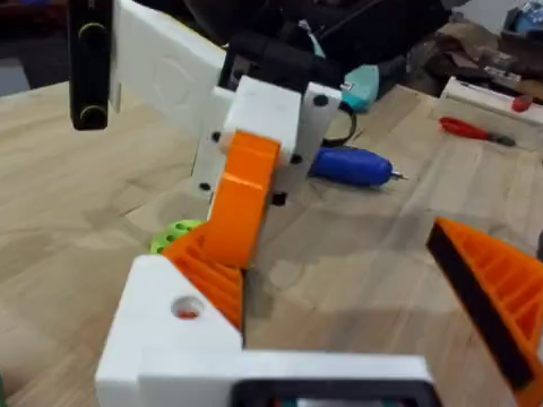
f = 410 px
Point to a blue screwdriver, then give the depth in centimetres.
<351, 166>, 52.6 cm
